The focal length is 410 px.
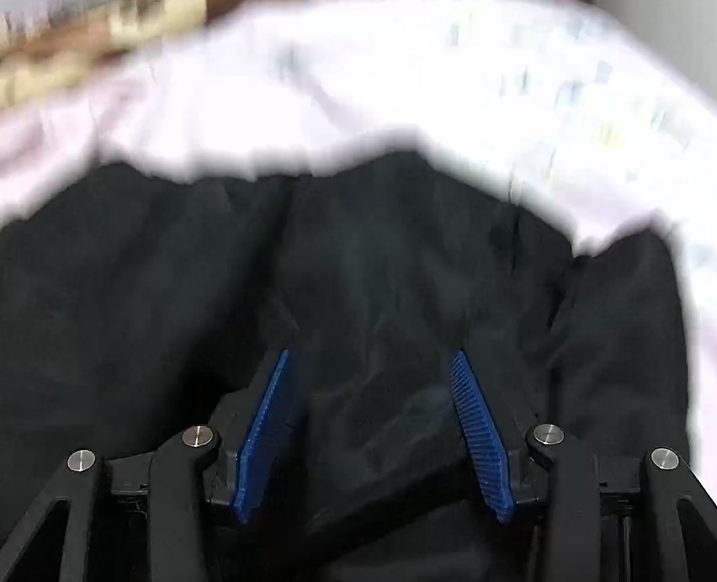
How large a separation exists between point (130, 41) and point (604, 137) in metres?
0.844

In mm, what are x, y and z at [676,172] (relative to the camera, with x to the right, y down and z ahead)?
(243, -85, 231)

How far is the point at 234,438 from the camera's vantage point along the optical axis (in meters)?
0.076

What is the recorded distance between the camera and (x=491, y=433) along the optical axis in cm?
7.8

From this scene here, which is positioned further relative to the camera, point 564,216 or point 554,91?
point 554,91

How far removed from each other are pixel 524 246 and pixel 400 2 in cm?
77.8

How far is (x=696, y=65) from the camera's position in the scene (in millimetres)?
876

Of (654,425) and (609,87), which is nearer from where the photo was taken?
(654,425)

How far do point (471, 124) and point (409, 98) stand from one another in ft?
0.242

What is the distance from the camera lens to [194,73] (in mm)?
438

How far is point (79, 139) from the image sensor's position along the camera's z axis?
404mm

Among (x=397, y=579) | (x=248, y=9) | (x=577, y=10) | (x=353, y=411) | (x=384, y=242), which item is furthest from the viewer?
(x=248, y=9)

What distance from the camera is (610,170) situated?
24.8cm

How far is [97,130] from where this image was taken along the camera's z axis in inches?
16.14

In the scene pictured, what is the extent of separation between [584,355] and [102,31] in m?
0.967

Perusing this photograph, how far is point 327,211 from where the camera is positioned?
8.19 inches

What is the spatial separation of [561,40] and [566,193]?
39.6 centimetres

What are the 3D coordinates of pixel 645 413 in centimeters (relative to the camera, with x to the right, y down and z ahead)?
(10.1, 4.6, 11.4)

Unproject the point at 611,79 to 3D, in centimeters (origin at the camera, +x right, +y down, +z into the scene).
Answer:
(28.4, -23.2, 34.5)

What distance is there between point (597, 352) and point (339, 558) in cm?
12.0

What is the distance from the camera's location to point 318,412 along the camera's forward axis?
149 millimetres

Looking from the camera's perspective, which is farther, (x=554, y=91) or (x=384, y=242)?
(x=554, y=91)

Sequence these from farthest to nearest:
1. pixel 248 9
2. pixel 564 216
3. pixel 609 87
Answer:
pixel 248 9 → pixel 609 87 → pixel 564 216
